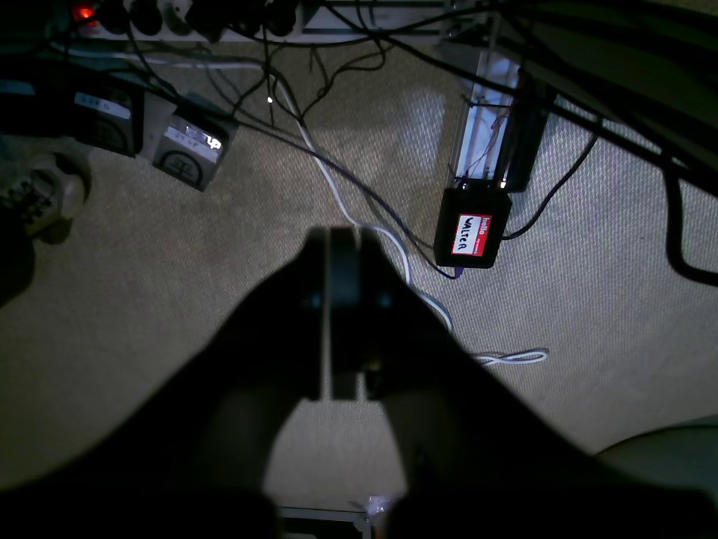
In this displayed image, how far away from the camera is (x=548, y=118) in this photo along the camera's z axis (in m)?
0.660

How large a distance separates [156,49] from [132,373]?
31.20 inches

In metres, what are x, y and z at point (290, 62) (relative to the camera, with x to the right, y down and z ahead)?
(-0.106, -0.319, 0.624)

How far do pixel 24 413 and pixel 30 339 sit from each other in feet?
1.153

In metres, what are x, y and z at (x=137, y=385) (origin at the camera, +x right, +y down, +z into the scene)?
(-0.594, 0.312, 1.052)

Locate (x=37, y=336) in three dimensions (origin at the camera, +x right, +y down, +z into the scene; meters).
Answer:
(-0.804, 0.167, 0.965)

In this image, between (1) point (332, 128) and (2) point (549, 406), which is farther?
(2) point (549, 406)

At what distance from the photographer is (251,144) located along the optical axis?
692mm

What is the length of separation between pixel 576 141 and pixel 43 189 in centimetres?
90.4

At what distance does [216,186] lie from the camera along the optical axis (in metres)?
0.736

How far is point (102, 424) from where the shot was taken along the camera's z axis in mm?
1159

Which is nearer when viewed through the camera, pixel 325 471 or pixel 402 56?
pixel 402 56

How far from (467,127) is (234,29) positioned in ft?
1.210

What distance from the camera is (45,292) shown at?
0.885m

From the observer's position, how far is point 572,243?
78.9 cm

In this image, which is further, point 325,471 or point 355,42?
point 325,471

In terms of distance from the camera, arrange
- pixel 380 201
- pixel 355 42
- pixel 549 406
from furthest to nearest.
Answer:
1. pixel 549 406
2. pixel 380 201
3. pixel 355 42

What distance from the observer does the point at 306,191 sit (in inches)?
29.02

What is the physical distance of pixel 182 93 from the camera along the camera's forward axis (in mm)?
649

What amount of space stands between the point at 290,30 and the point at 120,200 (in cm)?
47.9

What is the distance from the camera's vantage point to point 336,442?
1.050m

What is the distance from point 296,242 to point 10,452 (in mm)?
1308

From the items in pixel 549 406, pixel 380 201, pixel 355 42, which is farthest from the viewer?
pixel 549 406
